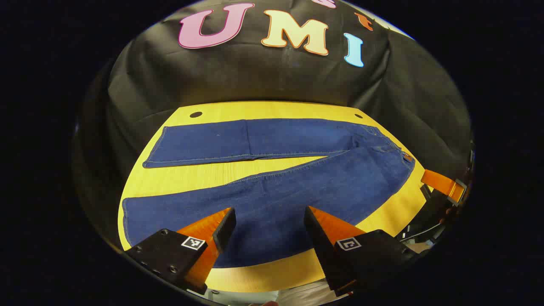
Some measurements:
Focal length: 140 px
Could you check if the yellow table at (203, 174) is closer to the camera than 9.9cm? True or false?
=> false
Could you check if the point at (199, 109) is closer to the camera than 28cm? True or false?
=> false
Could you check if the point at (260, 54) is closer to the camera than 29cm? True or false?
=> false
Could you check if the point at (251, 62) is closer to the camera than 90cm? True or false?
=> true
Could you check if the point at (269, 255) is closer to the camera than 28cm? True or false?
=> true
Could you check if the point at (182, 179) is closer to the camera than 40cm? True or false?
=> true
